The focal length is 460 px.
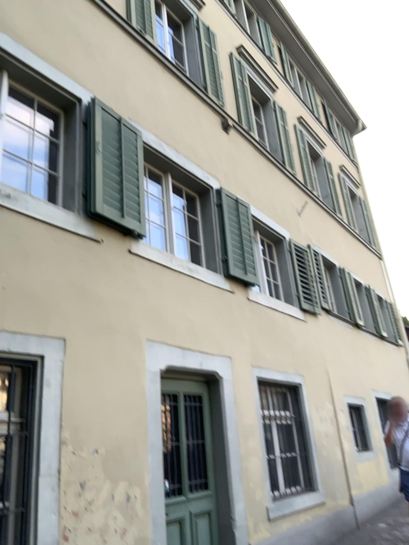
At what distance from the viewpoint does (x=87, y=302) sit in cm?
368

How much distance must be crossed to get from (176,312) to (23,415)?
1.84 meters

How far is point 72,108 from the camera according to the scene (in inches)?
177

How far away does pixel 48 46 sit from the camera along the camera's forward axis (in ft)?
14.1

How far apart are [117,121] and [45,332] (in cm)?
231

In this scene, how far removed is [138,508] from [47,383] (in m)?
1.24

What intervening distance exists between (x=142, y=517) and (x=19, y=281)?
2.02 meters

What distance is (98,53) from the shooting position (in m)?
4.67

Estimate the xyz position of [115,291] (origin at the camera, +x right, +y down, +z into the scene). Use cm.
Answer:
(-78, 18, 397)

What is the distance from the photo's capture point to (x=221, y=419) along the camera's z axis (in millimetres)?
4809

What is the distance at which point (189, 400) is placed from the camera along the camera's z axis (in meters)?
4.68

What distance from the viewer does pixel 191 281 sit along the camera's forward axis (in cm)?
497

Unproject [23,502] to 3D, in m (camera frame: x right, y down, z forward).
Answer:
(-1.17, 1.49, 2.95)

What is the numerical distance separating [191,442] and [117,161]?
2.84 metres

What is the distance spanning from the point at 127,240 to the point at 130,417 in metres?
1.57

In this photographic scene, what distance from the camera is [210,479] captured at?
15.1 feet

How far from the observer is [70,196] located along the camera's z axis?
402 cm

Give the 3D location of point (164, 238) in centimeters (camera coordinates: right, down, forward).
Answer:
(-43, -34, 482)
